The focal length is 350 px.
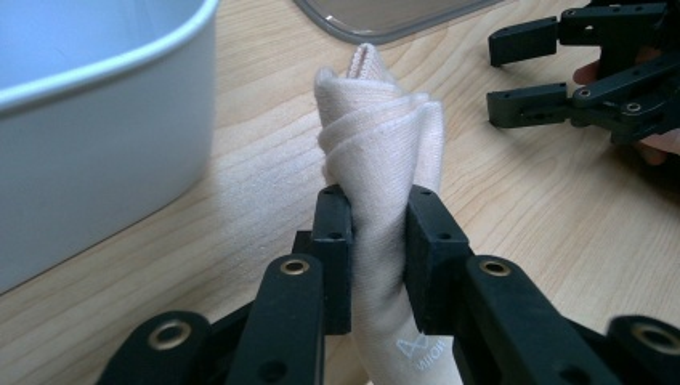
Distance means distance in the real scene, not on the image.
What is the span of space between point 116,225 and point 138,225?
0.43 inches

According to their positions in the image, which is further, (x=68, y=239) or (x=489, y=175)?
(x=489, y=175)

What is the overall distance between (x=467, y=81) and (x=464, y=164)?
0.070m

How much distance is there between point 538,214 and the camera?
18.9 cm

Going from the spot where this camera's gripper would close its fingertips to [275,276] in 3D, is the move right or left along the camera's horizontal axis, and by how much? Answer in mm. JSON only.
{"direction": "left", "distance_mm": 22}

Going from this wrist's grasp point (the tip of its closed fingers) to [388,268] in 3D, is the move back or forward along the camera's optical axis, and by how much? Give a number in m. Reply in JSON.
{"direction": "back", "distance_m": 0.023}

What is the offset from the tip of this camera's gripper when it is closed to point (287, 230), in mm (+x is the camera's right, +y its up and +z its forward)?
(-31, -8, 31)

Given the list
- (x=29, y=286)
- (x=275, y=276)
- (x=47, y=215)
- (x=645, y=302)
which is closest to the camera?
(x=275, y=276)

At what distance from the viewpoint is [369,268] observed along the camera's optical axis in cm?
9.0

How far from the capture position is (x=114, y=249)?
123mm

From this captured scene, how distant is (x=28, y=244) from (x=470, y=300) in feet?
0.372

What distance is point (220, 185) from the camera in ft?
0.478

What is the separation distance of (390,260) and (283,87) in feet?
0.405

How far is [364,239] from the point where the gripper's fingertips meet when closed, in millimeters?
24

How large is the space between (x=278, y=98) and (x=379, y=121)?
0.343ft

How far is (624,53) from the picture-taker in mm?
206

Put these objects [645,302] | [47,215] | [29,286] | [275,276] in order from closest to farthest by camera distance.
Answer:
[275,276] → [47,215] → [29,286] → [645,302]

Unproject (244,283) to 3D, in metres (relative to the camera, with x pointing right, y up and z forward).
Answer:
(-0.036, -0.034, 0.130)

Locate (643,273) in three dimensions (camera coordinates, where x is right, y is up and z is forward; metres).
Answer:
(0.168, -0.045, 0.191)

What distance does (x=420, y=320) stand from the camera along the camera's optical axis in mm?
79

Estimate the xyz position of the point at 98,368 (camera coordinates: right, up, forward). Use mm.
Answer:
(-75, -54, 107)

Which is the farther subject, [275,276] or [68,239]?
[68,239]

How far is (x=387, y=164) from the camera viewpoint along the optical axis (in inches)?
3.40

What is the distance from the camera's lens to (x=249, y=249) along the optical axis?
0.137 metres

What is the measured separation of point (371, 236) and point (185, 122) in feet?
0.205

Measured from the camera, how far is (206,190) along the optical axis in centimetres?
14.3

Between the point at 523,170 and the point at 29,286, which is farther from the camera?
the point at 523,170
